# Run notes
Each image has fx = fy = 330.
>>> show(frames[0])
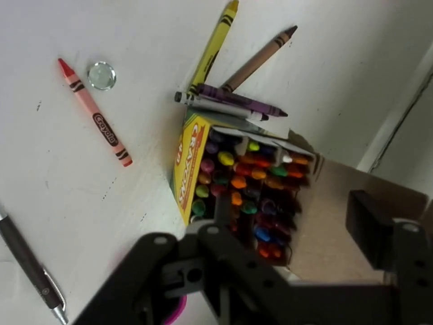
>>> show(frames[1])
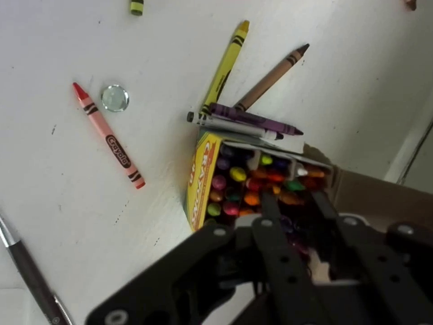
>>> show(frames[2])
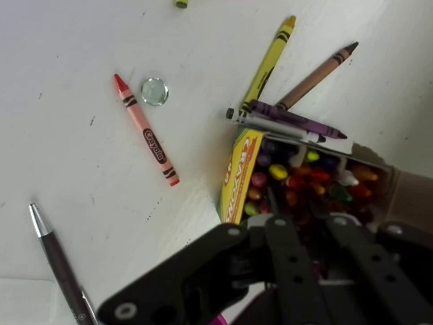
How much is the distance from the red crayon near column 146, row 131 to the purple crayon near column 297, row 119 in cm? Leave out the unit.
11.6

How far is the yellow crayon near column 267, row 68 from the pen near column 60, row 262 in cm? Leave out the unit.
21.6

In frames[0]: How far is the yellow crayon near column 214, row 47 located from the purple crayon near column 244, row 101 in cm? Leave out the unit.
4.8

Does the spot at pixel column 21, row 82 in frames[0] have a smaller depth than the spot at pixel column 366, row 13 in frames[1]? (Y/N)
Y

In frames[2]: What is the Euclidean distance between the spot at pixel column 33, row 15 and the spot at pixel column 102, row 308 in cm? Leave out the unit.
22.0

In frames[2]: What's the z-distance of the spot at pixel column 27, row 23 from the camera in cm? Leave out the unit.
23.0

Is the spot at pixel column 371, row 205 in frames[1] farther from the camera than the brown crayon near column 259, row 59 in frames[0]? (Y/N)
N

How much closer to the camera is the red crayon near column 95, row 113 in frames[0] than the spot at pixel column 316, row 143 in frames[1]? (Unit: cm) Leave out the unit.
4.7

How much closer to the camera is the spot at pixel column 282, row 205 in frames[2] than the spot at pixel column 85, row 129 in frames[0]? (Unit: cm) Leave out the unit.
12.1

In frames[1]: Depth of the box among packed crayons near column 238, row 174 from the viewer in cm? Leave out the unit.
18.8

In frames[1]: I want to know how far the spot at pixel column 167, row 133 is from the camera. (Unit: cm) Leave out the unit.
26.9

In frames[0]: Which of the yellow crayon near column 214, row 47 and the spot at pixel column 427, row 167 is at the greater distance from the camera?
spot at pixel column 427, row 167

